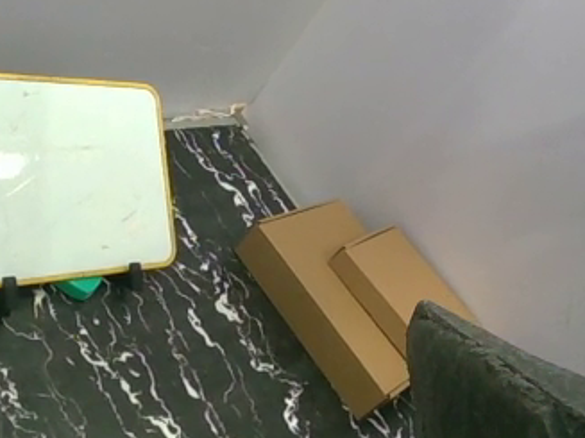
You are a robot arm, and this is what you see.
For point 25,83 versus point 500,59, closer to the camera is point 25,83.
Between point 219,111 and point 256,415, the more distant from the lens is point 219,111.
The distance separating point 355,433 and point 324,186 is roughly 39.7 cm.
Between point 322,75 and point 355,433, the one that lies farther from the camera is point 322,75.
